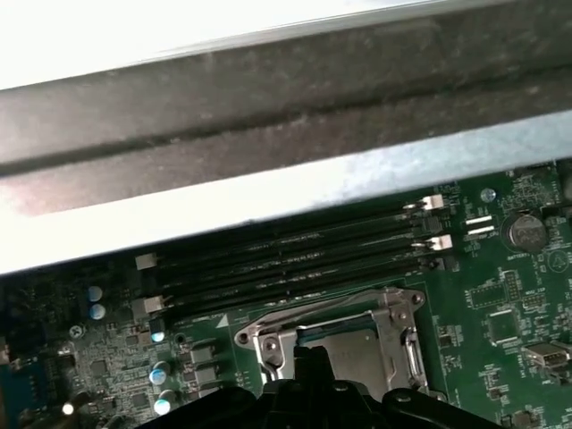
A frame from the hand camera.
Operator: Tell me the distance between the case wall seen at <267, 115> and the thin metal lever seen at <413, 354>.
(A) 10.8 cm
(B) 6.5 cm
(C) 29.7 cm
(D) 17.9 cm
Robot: (D)
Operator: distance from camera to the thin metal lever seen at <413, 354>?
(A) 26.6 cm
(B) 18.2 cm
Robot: (B)
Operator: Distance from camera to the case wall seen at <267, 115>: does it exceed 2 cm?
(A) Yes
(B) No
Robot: (A)
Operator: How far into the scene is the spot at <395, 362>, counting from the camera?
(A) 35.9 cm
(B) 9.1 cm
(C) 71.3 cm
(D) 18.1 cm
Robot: (D)
